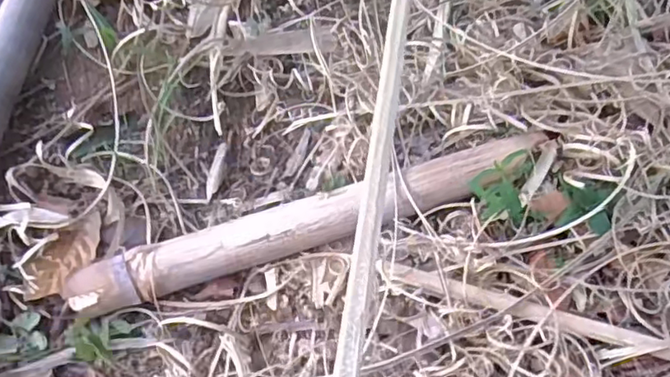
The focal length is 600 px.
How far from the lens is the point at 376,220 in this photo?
0.342 meters

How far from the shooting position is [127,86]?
60.3 centimetres

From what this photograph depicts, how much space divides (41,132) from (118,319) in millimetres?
216

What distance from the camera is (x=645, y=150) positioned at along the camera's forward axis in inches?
20.54

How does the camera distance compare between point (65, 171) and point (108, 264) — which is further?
point (65, 171)

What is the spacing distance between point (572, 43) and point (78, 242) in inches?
20.34

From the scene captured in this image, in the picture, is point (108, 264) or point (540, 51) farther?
point (540, 51)

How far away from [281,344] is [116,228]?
0.182 m

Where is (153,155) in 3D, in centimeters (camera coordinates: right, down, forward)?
(-16.9, -3.1, 55.4)

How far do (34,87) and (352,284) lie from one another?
0.446 m

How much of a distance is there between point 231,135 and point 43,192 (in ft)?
0.598

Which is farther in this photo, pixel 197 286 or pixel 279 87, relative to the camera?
pixel 279 87

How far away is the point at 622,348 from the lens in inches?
18.78

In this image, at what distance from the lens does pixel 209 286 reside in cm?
51.9

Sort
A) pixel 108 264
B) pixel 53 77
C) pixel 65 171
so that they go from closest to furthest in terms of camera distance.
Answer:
pixel 108 264
pixel 65 171
pixel 53 77

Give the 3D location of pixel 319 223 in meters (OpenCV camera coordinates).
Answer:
(-0.013, 0.030, 0.508)

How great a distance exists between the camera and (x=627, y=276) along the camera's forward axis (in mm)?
503

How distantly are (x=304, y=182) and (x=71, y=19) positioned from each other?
0.301 m

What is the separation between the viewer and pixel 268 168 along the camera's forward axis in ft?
1.894

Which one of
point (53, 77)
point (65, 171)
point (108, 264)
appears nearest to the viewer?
point (108, 264)

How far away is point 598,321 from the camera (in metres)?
0.484

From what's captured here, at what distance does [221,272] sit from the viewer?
0.503 meters

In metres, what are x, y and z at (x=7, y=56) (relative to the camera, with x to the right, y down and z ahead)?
(-0.310, -0.125, 0.565)
